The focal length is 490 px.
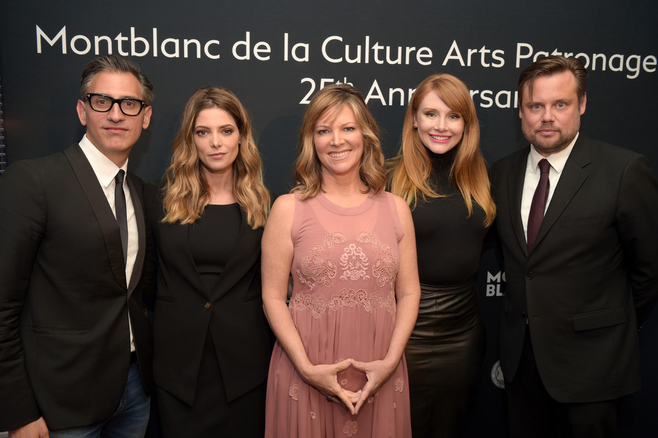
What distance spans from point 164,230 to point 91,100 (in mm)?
639

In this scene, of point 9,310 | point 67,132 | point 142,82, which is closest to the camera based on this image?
point 9,310

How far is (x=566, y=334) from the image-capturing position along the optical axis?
238 centimetres

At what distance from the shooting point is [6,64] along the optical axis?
2.72 metres

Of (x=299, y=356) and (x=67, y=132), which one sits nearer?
(x=299, y=356)

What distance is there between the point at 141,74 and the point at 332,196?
1.04 m

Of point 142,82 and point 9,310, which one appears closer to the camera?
point 9,310

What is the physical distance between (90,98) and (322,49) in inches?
54.8

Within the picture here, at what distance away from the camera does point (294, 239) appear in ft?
6.90

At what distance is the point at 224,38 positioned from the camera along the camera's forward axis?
2859 mm

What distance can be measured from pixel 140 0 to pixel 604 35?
2867 mm

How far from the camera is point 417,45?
3.01 metres

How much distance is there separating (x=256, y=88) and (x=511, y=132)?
1.65 m

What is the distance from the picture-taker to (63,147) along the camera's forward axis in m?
2.86

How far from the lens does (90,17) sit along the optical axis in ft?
9.03

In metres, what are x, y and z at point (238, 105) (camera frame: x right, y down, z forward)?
(-0.44, -0.55, 2.38)

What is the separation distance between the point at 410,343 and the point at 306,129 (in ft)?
3.89

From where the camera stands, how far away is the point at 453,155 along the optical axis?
8.32ft

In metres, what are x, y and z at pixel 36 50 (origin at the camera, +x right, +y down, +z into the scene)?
(-1.64, -0.94, 2.74)

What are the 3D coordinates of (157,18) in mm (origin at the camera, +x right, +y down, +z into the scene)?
(-981, -1150, 2801)

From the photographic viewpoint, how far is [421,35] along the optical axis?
3.01 meters

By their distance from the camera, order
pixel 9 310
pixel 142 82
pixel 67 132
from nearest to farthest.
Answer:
pixel 9 310 → pixel 142 82 → pixel 67 132

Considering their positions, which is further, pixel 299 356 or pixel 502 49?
pixel 502 49
